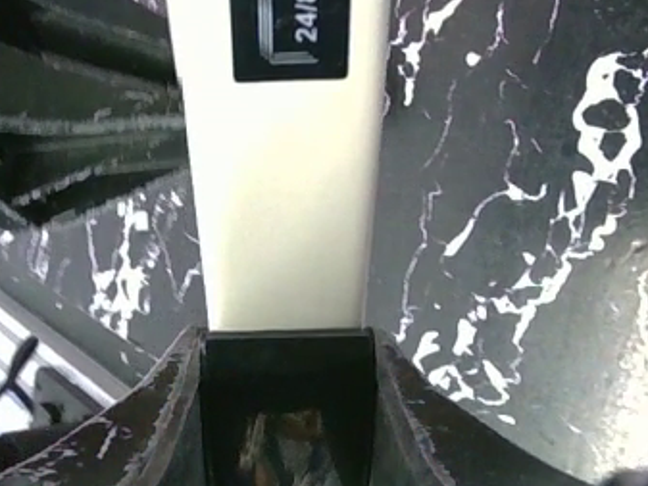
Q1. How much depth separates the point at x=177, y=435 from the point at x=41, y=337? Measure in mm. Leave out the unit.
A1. 475

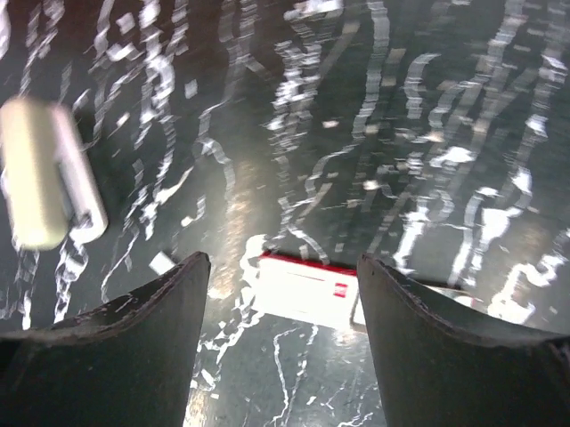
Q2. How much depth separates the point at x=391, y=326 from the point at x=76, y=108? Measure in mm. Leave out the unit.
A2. 166

